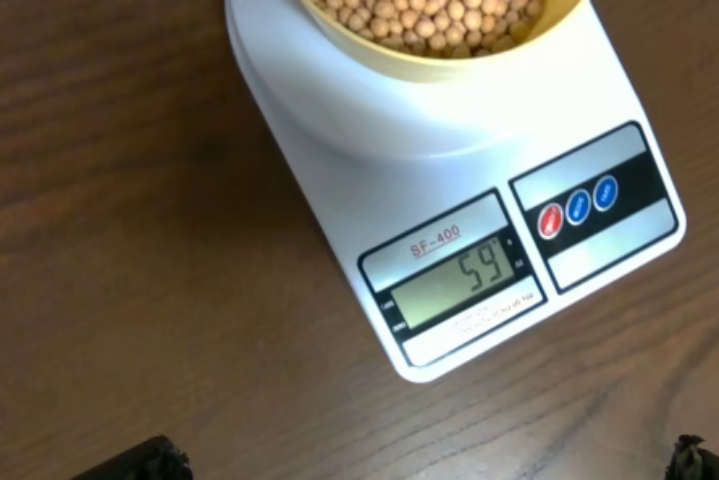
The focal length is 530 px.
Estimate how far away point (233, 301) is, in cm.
23.0
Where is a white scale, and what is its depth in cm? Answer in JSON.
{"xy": [488, 186], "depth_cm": 22.4}
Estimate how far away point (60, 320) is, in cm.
22.0
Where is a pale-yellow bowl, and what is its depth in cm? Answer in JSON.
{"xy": [409, 67], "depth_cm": 17.7}
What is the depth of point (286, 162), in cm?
23.5
